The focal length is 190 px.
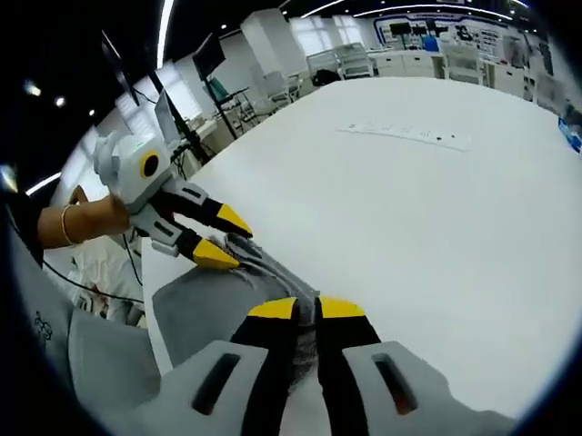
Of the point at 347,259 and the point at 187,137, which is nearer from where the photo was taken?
the point at 347,259

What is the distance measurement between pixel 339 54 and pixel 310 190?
2818 millimetres

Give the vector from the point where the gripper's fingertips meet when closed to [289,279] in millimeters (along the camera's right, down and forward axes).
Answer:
(-23, 11, 54)

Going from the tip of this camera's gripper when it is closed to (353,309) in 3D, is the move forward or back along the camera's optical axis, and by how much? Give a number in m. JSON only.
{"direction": "back", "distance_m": 0.039}

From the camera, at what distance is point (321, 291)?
7.07 inches

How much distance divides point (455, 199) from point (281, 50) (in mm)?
4609

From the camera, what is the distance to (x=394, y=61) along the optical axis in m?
1.661

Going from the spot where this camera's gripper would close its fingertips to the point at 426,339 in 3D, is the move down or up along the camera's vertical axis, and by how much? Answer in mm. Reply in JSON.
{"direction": "down", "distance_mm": 49}

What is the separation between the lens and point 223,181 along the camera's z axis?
0.463 m

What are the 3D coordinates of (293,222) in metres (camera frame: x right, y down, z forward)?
(-0.011, 0.014, 0.261)

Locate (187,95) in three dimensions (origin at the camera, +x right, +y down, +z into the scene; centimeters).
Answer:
(-262.1, -268.5, 327.9)

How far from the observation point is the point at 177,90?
3071 millimetres

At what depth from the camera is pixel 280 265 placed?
202mm

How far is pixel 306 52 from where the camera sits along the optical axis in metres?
3.733

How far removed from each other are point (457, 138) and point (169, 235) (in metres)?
0.460

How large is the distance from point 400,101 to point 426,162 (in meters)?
0.323

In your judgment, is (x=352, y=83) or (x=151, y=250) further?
(x=352, y=83)

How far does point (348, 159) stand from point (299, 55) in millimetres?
4680

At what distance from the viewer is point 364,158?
0.302 m

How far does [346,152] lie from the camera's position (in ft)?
1.097

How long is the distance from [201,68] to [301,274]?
7.043ft

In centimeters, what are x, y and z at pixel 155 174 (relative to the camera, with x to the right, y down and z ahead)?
(-15.3, -3.9, 15.8)

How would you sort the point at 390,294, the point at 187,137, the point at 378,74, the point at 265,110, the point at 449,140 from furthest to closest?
the point at 265,110 > the point at 378,74 > the point at 187,137 > the point at 449,140 > the point at 390,294

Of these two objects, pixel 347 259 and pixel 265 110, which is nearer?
pixel 347 259

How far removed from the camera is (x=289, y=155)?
40.8cm

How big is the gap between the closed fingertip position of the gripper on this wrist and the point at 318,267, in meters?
0.073

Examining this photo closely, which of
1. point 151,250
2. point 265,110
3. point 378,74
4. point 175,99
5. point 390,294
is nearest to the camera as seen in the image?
point 390,294
